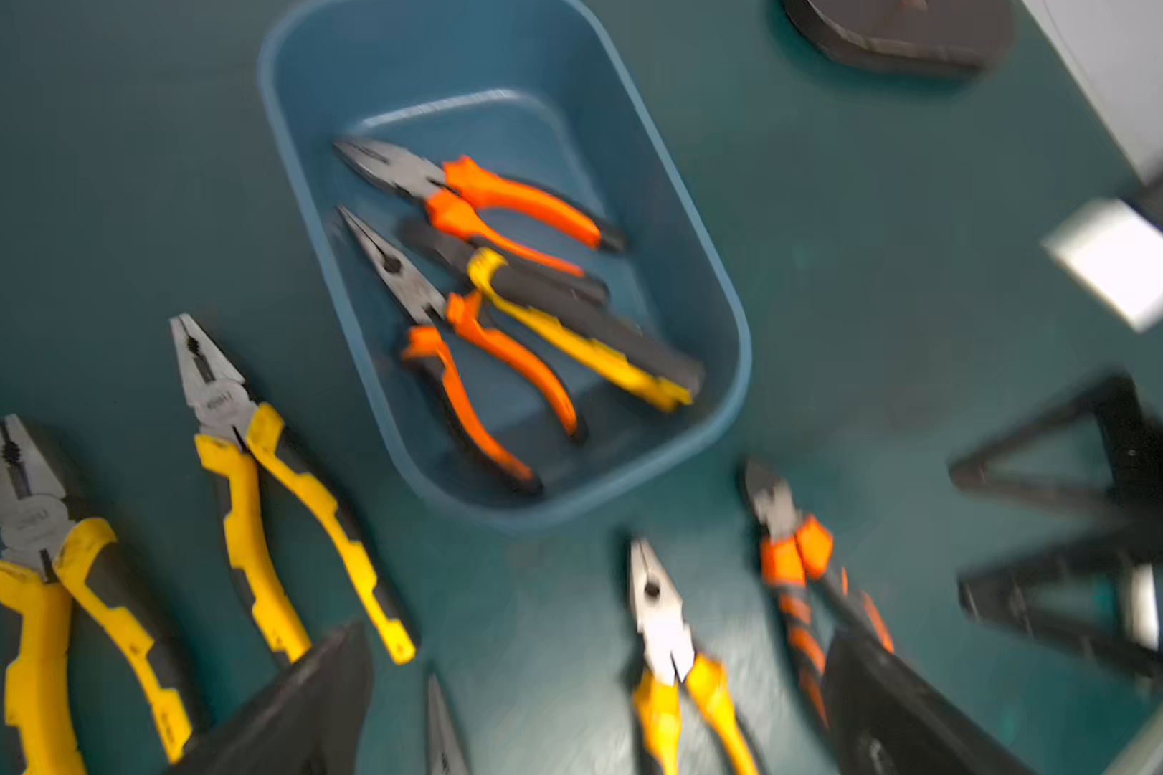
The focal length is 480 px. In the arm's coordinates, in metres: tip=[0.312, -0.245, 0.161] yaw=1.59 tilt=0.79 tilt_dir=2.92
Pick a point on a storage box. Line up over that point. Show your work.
Storage box: at (735, 327)
Spot straight below the gripper: (527, 589)
Error right in the picture ≈ 0.085 m
Error up in the picture ≈ 0.110 m
Picture right, in the arm's axes = (cos(yaw), sin(yaw)) = (cos(1.59), sin(1.59)) = (-0.019, 1.000)
Picture up, in the arm's axes = (-sin(yaw), cos(yaw)) = (-1.000, -0.019)
Move = error right · picture right + error up · picture up = 0.085 · (-0.019, 1.000) + 0.110 · (-1.000, -0.019) = (-0.112, 0.083) m
Target = tip + move = (0.312, -0.245) + (-0.112, 0.083) = (0.200, -0.162) m
Distance to move = √((-0.112)² + 0.083²) = 0.139 m
Lined up before the move (within 0.02 m)? 0.139 ≥ 0.02, so no
